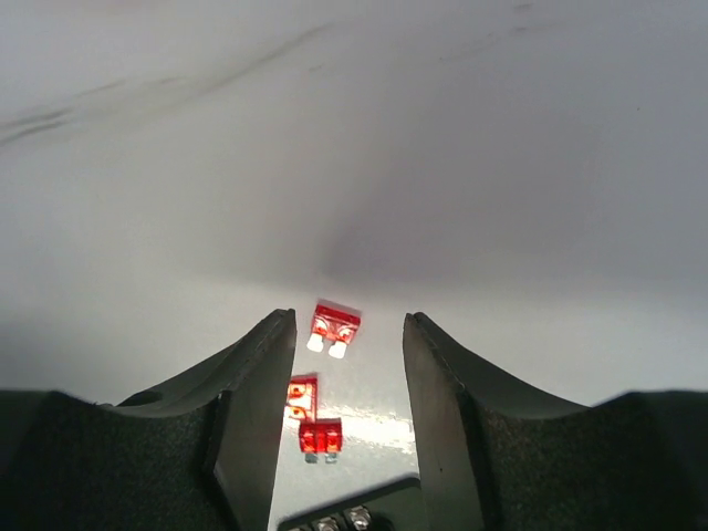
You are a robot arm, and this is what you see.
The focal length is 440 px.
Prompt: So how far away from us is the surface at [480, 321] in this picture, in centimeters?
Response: 18.1

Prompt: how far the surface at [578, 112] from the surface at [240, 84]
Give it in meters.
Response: 0.128

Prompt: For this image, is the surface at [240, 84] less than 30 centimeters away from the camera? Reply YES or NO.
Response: YES

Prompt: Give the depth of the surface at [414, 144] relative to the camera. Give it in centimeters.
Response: 16.6

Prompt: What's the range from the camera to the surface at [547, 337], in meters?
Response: 0.183

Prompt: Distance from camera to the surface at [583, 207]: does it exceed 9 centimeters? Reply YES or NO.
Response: YES

